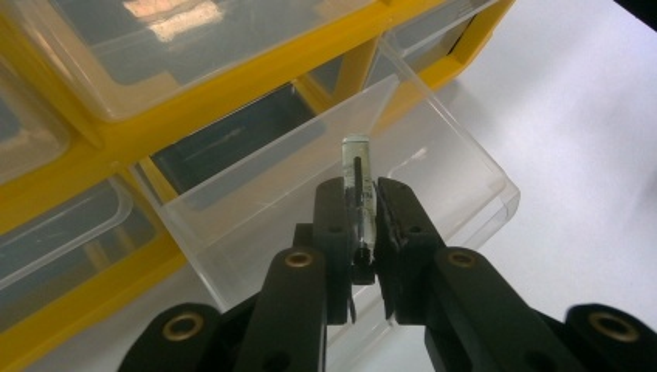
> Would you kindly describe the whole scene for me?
A black two-fingered gripper is holding a small, thin, pale object upright in the middle of the view. Behind it is a storage unit with see-through compartments, one of which is pulled open over a plain whitish surface.
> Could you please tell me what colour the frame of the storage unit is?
The frame is yellow.
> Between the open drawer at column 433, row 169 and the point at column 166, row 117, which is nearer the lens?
point at column 166, row 117
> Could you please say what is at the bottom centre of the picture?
It is a black robotic gripper with two fingers.
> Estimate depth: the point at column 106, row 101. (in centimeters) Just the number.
9.4
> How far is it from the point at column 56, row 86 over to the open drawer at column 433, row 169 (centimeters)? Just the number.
22.6
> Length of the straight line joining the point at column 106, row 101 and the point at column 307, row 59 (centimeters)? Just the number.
7.0
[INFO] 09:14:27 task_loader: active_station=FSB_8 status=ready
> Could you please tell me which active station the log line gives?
FSB_8
